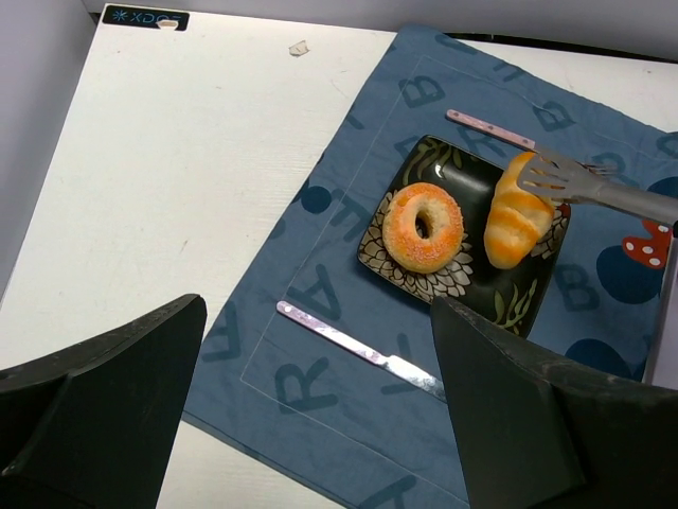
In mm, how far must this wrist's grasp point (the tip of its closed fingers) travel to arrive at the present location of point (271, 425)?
275

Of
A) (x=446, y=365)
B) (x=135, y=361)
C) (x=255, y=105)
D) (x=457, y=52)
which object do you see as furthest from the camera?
(x=457, y=52)

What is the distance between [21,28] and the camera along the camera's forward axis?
0.460 meters

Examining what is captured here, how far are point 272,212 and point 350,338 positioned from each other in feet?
0.532

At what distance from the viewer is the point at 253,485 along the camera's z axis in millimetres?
365

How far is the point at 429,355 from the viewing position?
0.417 meters

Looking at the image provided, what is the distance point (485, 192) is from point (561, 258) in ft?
0.373

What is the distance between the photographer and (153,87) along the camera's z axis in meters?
0.514

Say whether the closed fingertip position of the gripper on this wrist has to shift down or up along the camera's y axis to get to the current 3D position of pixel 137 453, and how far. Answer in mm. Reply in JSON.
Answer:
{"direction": "down", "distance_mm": 32}

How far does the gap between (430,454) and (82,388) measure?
0.369 m

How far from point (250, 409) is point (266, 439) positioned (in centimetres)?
3.0

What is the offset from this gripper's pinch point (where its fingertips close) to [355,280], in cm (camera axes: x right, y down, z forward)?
(3.1, 0.6, 28.8)

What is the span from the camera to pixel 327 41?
565 mm

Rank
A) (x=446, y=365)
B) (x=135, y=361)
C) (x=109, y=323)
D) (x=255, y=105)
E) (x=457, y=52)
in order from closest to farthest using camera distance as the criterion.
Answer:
(x=135, y=361) < (x=446, y=365) < (x=109, y=323) < (x=255, y=105) < (x=457, y=52)

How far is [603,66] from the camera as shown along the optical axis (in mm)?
590

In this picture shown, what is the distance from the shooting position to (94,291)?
16.39 inches

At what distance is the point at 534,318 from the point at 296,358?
24.3 cm

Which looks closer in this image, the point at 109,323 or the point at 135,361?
the point at 135,361

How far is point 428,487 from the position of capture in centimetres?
37.3

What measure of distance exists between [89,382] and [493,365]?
0.086 meters

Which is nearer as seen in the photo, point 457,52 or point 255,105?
point 255,105

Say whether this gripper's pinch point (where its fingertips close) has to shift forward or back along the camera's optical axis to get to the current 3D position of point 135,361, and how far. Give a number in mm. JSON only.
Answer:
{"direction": "back", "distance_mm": 48}

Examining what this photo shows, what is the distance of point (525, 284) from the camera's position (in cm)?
43.8

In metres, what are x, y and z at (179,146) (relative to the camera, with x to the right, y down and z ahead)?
(-0.178, -0.131, 0.486)

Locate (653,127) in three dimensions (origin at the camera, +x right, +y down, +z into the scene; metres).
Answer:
(0.433, -0.176, 0.553)

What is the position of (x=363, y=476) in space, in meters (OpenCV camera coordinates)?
(0.030, 0.196, 0.372)

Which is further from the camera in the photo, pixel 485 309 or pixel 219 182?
pixel 219 182
